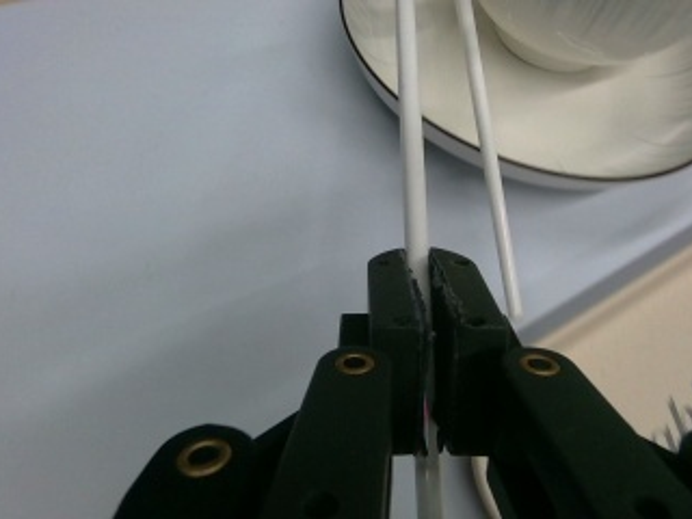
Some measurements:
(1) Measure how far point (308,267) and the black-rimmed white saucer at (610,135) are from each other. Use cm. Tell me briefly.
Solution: Just about 14.8 centimeters.
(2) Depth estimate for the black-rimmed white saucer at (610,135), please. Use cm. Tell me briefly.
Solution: Close to 20.2 centimeters.
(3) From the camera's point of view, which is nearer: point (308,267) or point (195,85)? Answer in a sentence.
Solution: Point (308,267) sits closer.
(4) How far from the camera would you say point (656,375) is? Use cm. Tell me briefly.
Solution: Roughly 16.0 centimeters from the viewpoint.
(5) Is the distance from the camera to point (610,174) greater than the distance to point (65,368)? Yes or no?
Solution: Yes
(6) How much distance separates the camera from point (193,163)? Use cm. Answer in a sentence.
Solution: It's roughly 18.8 centimeters from the lens.
